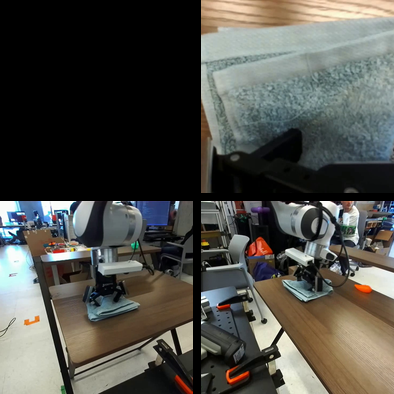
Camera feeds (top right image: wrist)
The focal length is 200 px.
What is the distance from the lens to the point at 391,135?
0.139m

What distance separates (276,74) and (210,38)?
0.158 ft

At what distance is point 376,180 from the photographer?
0.262ft

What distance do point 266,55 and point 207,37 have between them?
3.9 centimetres

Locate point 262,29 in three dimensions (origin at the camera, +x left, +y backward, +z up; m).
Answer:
(0.023, -0.132, 0.044)

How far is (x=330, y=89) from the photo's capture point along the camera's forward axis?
13.9cm

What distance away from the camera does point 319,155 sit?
15.2cm

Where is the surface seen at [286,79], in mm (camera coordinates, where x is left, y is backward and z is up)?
(7, -137, 12)

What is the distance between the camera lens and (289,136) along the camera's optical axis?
5.04 inches

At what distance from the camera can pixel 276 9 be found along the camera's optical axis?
13.8 centimetres

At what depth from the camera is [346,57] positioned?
13.4 centimetres

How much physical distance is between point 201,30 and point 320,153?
12.3 centimetres

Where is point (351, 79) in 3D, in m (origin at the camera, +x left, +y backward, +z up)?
(-0.038, -0.137, 0.012)

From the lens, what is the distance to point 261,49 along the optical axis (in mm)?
134

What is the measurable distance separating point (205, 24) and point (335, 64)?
0.093 metres

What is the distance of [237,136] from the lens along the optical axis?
0.483 feet

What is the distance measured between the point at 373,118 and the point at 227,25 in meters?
0.121

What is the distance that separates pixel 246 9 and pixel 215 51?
3.6cm
